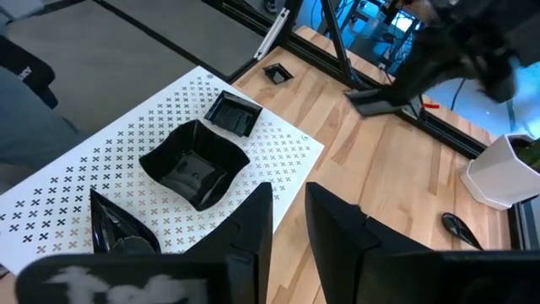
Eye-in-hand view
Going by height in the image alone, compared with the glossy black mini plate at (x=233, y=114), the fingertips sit lower.
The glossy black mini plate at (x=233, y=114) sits 28 centimetres from the gripper's fingertips.
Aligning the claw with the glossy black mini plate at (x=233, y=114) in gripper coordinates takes 6 centimetres left and 3 centimetres down.
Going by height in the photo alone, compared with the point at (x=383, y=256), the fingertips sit higher.
